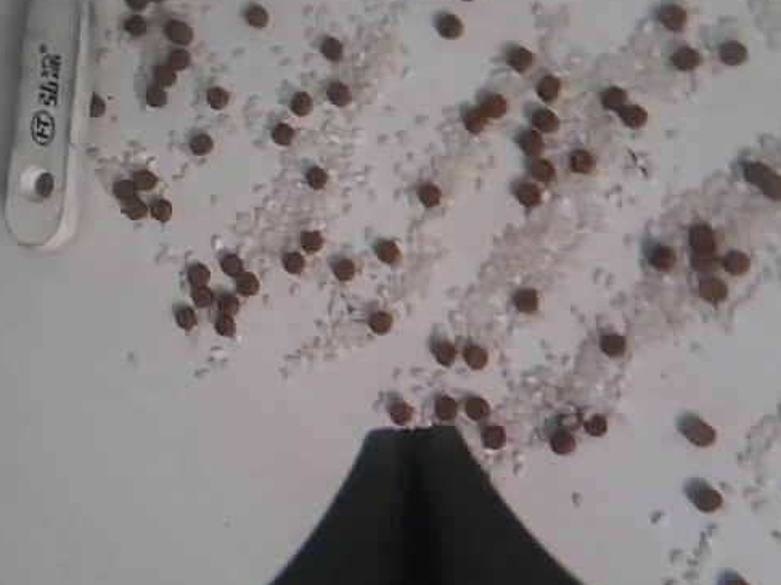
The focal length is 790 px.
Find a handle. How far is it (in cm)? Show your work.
Pixel: (40, 209)
Endpoints: (19, 102), (86, 109)
Apparent size = √((86 − 19)² + (109 − 102)²) = 67 px
True size ≈ 2.4 cm
Depth = focal length × true size ÷ apparent size = 790 × 2.4 ÷ 67 = 28.3 cm
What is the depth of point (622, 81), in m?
0.251
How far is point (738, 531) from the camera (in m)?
0.244
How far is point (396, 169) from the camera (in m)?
0.267
